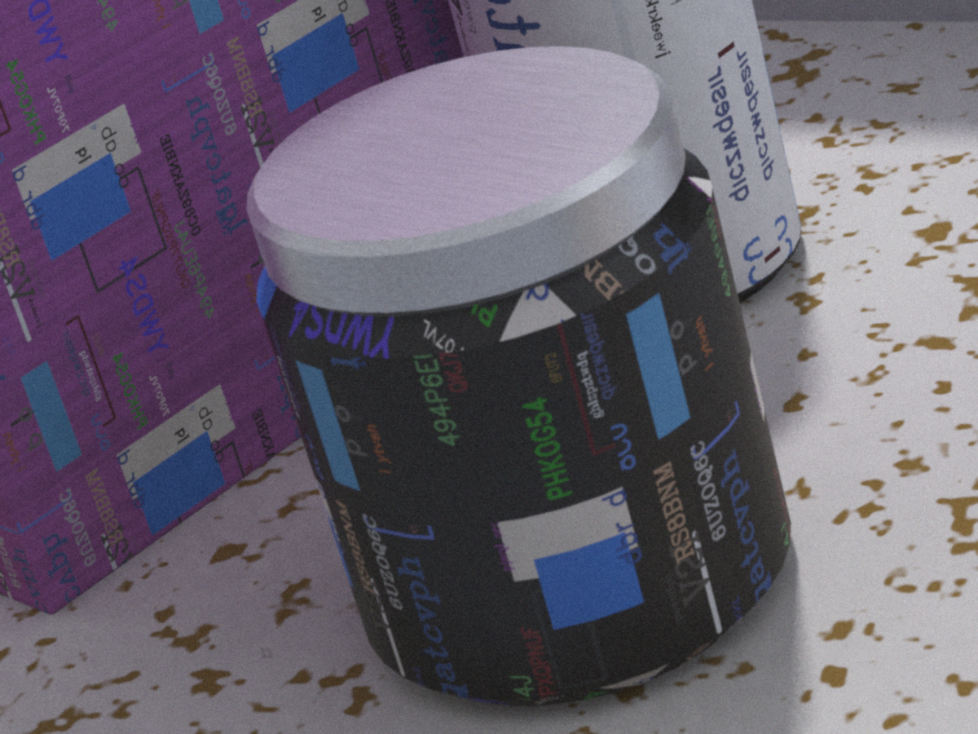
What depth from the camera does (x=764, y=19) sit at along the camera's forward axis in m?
0.77

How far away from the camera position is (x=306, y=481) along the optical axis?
0.61m

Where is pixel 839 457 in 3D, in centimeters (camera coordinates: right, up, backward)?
(7.1, -1.8, -56.1)

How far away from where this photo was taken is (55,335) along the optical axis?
57.1 centimetres

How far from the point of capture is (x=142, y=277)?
0.58 m

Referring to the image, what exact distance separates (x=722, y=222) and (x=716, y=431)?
0.13 meters

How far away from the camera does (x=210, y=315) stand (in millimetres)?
599

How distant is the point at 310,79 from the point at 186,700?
145 mm

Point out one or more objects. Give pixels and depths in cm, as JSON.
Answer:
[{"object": "jar", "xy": [521, 374], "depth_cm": 47.0}]

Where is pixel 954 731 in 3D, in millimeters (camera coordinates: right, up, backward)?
(80, -63, -475)

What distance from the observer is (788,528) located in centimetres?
52.8

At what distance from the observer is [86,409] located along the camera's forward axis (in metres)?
0.58

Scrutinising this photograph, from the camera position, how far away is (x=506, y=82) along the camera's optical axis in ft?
1.68

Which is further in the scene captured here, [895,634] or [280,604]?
[280,604]

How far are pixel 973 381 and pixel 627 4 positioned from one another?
108mm

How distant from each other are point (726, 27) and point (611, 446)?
152 millimetres

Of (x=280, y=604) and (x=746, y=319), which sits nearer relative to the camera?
(x=280, y=604)

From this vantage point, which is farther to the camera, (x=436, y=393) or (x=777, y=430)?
(x=777, y=430)
